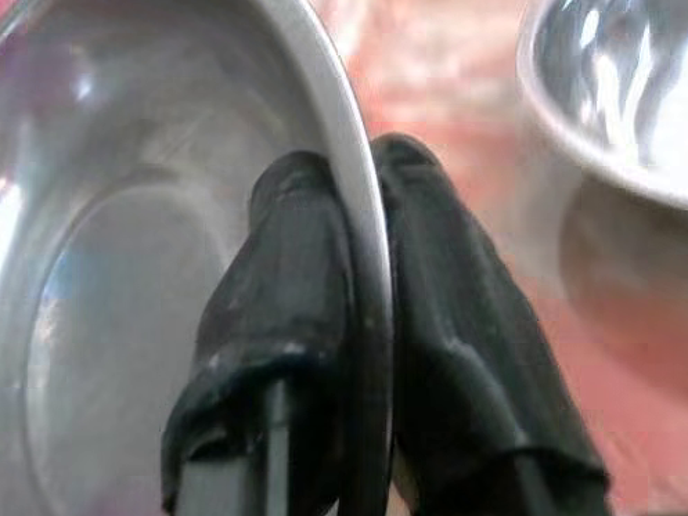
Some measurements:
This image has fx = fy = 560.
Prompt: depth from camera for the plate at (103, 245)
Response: Maybe 15.9 cm.

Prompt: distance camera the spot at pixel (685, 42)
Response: Roughly 16.6 cm.

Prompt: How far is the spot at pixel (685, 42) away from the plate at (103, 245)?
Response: I'd say 18.5 cm.

